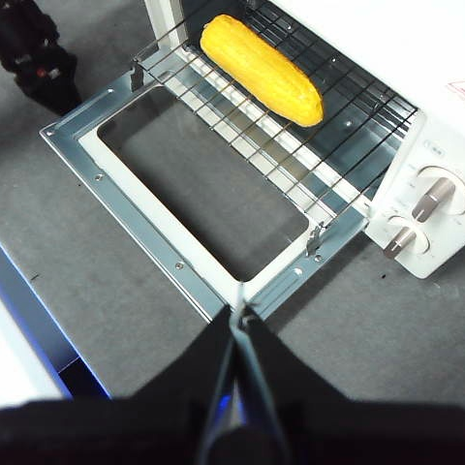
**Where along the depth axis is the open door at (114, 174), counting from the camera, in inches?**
About 16.5 in.

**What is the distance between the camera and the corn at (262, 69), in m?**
About 0.358 m.

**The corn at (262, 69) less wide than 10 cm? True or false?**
True.

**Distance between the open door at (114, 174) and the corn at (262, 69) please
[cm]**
About 17.0 cm.

